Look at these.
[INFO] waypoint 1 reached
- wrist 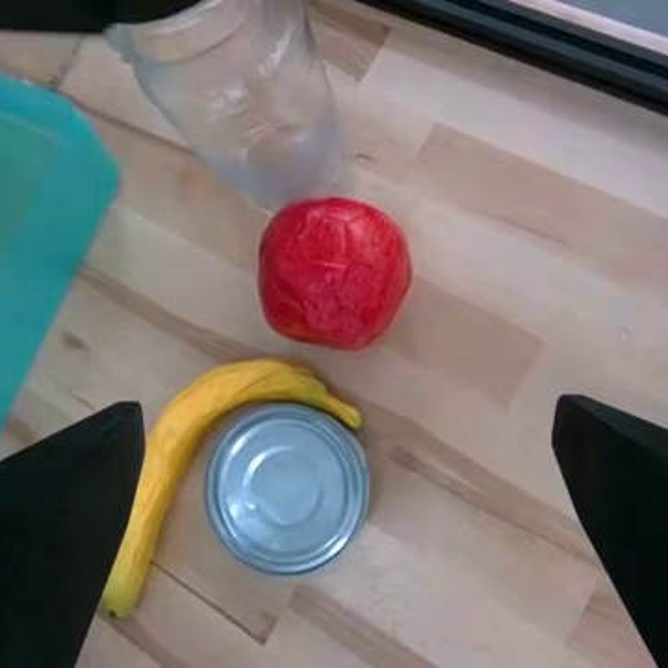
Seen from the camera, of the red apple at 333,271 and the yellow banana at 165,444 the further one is the yellow banana.
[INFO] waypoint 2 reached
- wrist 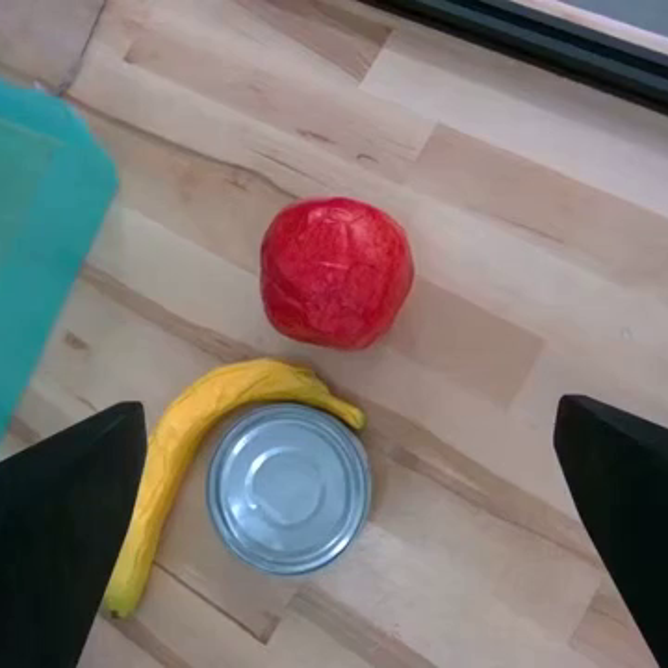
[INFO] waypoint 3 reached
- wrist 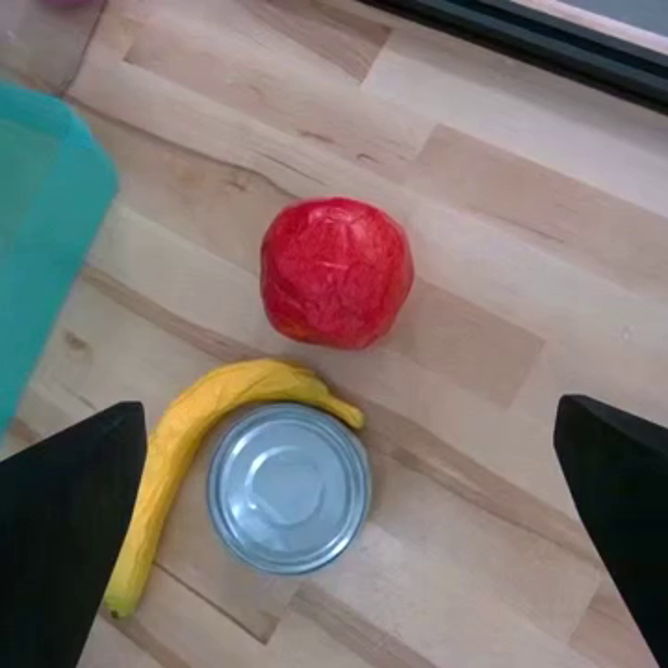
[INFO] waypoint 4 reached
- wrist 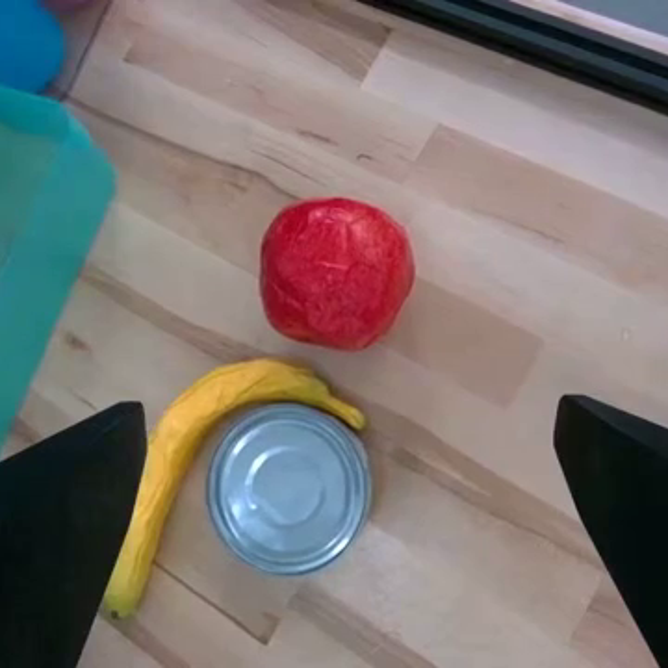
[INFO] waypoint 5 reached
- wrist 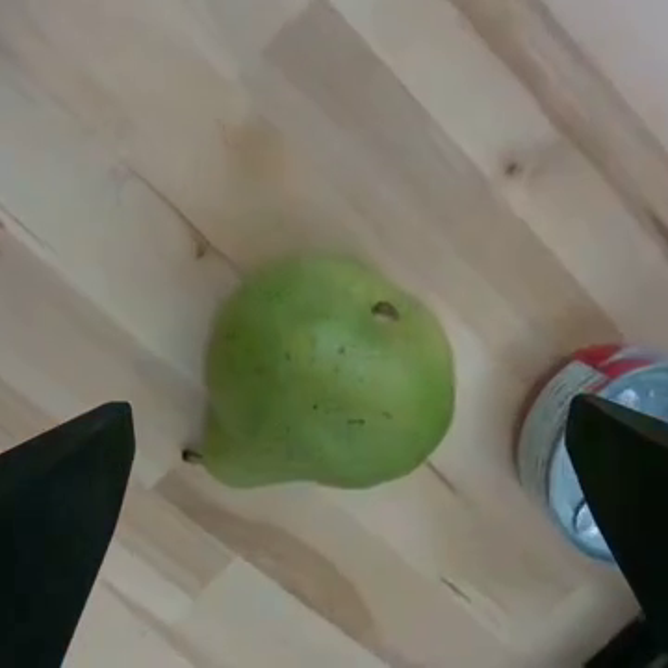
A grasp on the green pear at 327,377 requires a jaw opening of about 0.079 m.
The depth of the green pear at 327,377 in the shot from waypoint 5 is 0.171 m.
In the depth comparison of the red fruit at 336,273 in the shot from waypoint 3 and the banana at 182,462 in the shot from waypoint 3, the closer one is the red fruit.
